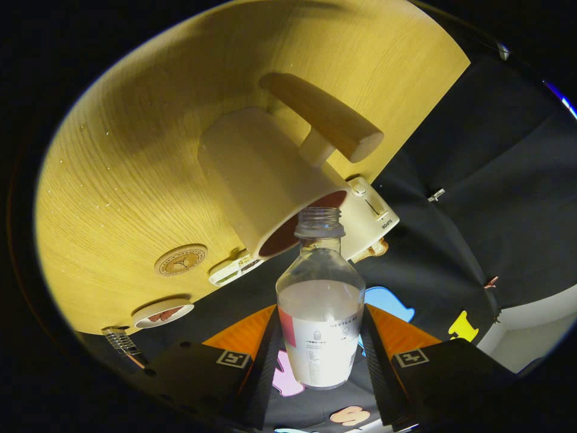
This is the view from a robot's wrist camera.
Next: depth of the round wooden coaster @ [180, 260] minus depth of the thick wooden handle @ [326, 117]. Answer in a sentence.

It's 171 mm farther away.

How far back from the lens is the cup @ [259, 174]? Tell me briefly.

Roughly 103 mm.

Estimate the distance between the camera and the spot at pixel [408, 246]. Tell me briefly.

787 mm or so.

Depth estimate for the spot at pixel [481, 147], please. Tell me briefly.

Maybe 542 mm.

